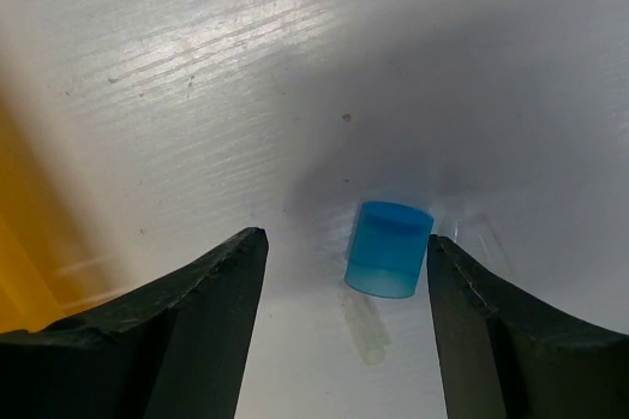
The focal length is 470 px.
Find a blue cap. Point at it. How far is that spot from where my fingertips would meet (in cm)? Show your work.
Where the fingertips would meet: at (343, 243), depth ≈ 14.9 cm
Blue cap: at (393, 231), depth ≈ 16.6 cm
Forward = object depth − fingertip depth = 16.6 − 14.9 = 1.7 cm
Right of the fingertips ≈ 1.7 cm
Down from the fingertips ≈ -0.2 cm
Total distance = √(forward² + right² + down²) = √(1.7² + 1.7² + (-0.2)²) = 2.4 cm
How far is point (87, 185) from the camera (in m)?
0.169
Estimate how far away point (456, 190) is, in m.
0.170
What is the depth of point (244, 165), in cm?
16.6
